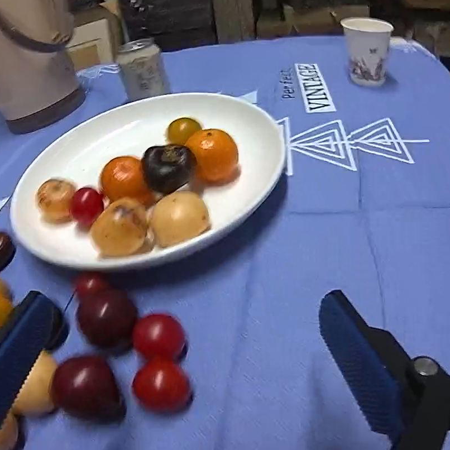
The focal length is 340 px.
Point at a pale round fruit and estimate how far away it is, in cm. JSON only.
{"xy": [178, 220], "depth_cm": 23.3}
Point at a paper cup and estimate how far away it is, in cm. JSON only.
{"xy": [368, 36], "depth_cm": 35.3}
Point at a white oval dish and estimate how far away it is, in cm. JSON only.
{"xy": [135, 127], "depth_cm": 40.2}
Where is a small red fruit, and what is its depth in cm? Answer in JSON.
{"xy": [157, 336], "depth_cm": 18.0}
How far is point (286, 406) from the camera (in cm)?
15.3
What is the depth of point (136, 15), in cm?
133.0
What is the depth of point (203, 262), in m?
0.245
